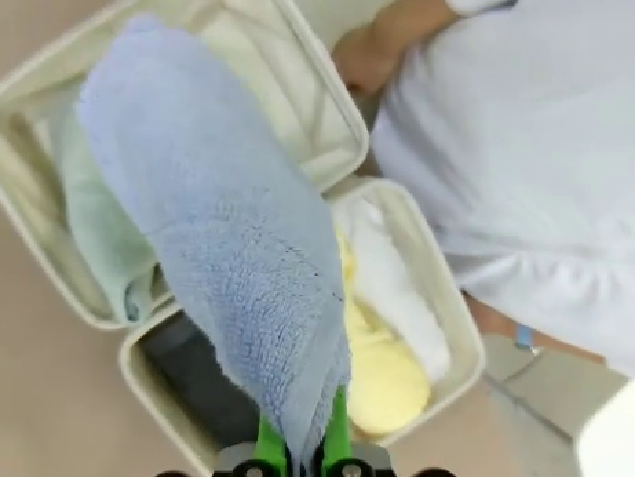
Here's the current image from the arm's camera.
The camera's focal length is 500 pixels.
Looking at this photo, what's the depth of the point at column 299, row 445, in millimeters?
About 115 millimeters.

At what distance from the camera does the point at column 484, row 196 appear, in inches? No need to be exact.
About 17 inches.

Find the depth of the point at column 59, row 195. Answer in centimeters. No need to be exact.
About 42 centimeters.

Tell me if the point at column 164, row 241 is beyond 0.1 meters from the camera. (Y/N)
Y.

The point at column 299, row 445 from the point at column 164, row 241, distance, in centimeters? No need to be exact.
About 8 centimeters.

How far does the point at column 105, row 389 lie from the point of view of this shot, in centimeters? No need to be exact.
About 51 centimeters.

